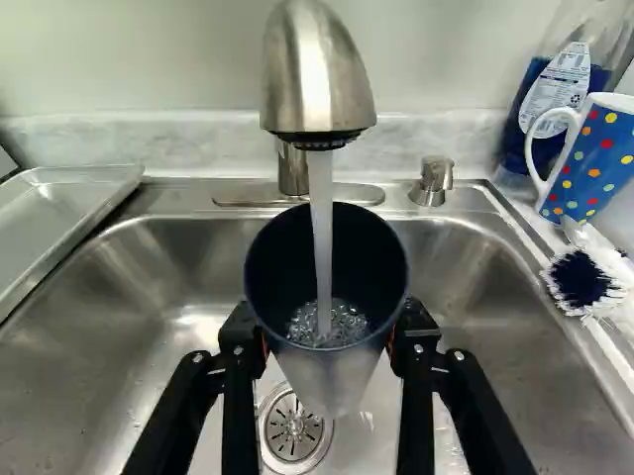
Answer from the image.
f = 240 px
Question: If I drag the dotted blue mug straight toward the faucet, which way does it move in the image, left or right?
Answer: left

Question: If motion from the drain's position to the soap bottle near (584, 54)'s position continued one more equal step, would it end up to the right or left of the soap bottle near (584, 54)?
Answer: right

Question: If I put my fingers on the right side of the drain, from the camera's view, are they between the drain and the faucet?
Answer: yes

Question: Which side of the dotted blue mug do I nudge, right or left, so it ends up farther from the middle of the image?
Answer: left

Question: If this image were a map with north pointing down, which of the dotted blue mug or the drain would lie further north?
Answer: the drain

